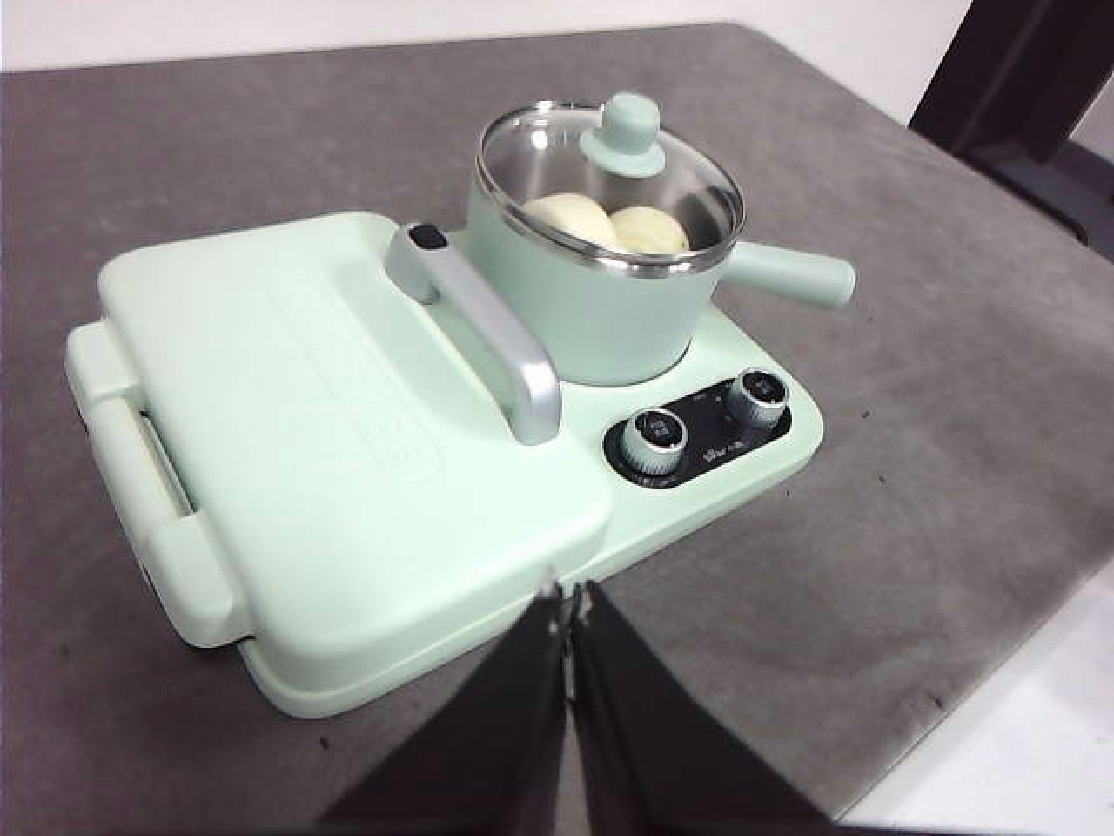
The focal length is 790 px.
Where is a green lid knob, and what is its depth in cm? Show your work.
Pixel: (620, 147)
Edges: (622, 93), (622, 175)
Size in the image = 175 - 93 = 82 px
Actual size ≈ 4.4 cm
Distance = focal length × actual size / size in the image = 790 × 4.4 / 82 = 42.4 cm
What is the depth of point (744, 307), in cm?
65.0
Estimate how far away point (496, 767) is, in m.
0.075
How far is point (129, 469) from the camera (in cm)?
33.9
